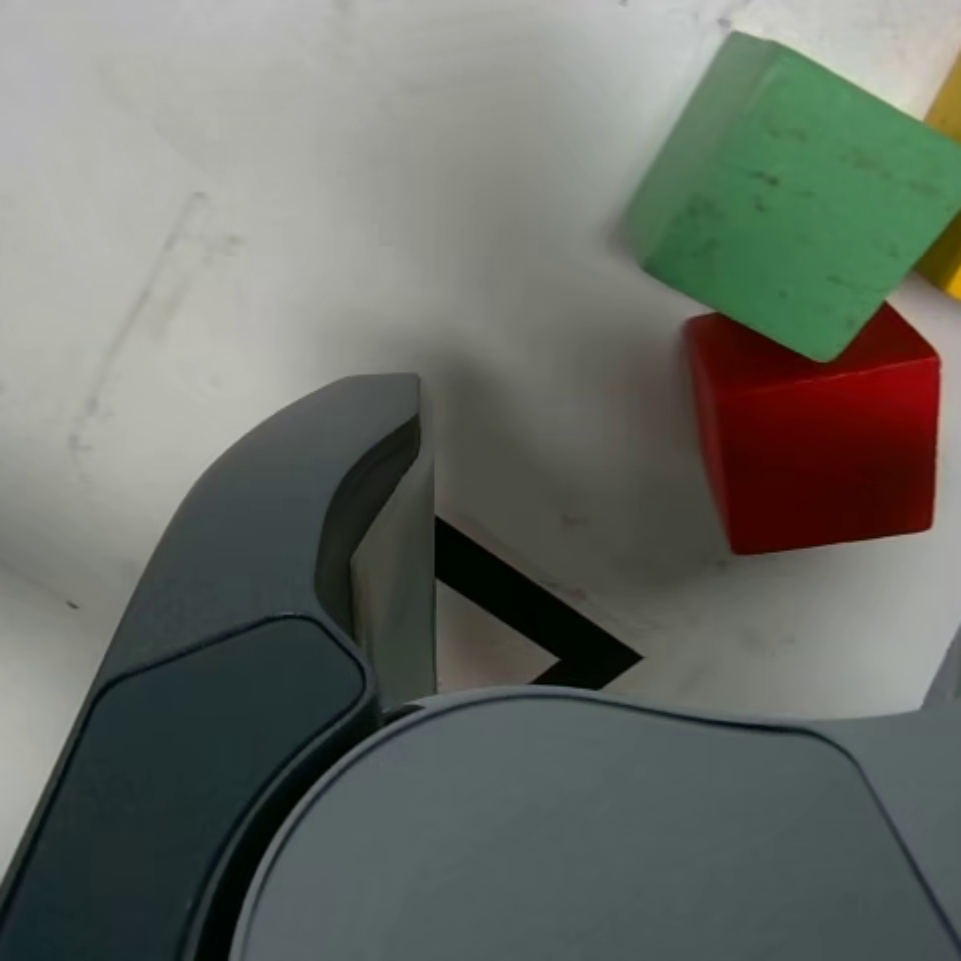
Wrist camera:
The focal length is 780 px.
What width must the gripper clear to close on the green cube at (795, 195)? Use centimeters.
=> 5.1
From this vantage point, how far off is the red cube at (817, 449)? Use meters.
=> 0.149
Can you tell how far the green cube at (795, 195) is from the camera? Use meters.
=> 0.126
